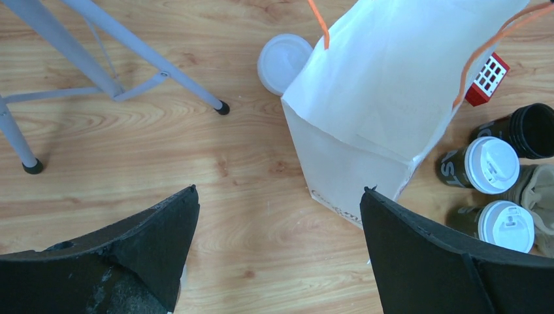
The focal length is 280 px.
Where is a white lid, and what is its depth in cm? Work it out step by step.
Location: (287, 50)
Edge pixels: (263, 84), (298, 36)
Apparent size = sqrt((298 - 263)**2 + (84 - 36)**2) = 59 px
Real size ~ 9.2 cm
Distance = focal length * real size / apparent size = 280 * 9.2 / 59 = 43.7 cm
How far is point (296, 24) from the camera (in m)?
0.50
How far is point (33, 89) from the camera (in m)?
0.40
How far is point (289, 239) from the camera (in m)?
0.45
